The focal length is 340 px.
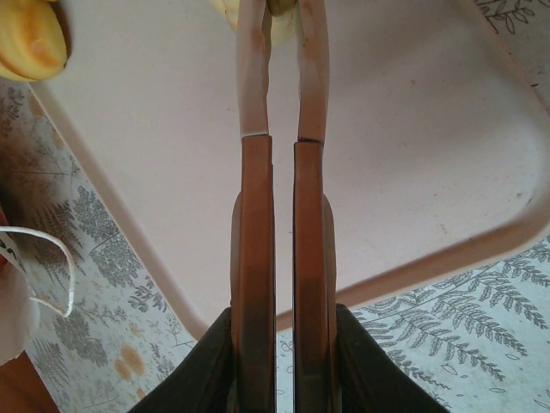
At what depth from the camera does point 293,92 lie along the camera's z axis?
6.72 inches

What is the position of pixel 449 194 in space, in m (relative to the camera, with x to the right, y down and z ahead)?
(0.077, -0.007, 0.149)

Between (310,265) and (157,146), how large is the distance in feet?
0.640

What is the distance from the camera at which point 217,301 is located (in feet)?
0.846

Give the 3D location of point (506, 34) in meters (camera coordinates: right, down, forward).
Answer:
(0.085, -0.065, 0.123)

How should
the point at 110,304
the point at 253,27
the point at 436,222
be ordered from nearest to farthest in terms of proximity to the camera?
the point at 253,27
the point at 436,222
the point at 110,304

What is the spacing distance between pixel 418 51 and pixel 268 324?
12.6 centimetres

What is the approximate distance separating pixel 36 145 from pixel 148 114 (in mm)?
188

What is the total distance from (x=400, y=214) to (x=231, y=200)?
0.104 m

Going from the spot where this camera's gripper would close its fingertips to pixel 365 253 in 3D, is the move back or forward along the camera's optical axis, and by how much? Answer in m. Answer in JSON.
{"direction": "forward", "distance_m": 0.083}

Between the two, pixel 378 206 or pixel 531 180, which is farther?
pixel 378 206

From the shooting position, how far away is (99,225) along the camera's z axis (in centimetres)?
32.2

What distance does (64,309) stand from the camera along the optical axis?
1.449ft

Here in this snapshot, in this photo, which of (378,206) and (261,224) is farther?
(378,206)

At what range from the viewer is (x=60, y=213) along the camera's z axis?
35.8cm

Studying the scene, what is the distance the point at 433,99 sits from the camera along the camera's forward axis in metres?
0.140

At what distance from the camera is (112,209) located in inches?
10.95

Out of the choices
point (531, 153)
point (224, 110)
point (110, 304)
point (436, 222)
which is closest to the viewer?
point (531, 153)

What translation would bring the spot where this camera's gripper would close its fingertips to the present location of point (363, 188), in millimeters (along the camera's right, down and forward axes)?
(42, -43, 72)

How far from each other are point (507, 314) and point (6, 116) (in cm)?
46.4

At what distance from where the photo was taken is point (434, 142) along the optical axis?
5.71 inches

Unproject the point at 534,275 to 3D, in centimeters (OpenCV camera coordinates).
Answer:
(11.2, 2.8, 14.3)

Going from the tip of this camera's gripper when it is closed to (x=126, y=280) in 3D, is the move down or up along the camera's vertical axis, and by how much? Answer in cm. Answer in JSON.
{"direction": "down", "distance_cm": 3.7}

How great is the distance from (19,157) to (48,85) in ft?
0.420

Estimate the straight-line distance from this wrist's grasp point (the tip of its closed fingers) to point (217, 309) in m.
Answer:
0.178

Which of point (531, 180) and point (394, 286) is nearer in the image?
point (531, 180)

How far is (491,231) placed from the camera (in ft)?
0.472
